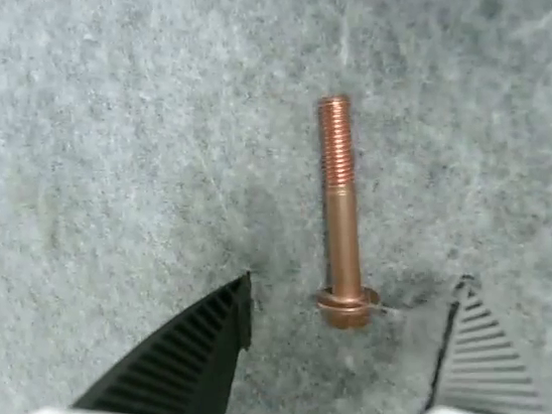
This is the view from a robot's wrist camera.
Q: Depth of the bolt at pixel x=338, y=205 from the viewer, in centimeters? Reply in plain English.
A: Measured from the camera, the bolt at pixel x=338, y=205 is 15.5 cm away.
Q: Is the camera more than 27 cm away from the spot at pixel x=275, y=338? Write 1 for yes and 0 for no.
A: 0
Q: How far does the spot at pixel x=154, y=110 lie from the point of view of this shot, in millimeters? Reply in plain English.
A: The distance from the camera to the spot at pixel x=154, y=110 is 196 mm.
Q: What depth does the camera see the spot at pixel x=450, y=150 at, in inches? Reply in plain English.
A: Seen from the camera, the spot at pixel x=450, y=150 lies at a depth of 5.6 in.
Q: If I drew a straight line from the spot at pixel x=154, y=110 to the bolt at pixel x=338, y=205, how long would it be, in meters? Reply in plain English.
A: The distance from the spot at pixel x=154, y=110 to the bolt at pixel x=338, y=205 is 0.094 m.
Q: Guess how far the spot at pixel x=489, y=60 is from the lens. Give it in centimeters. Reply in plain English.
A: The distance between the lens and the spot at pixel x=489, y=60 is 13.1 cm.
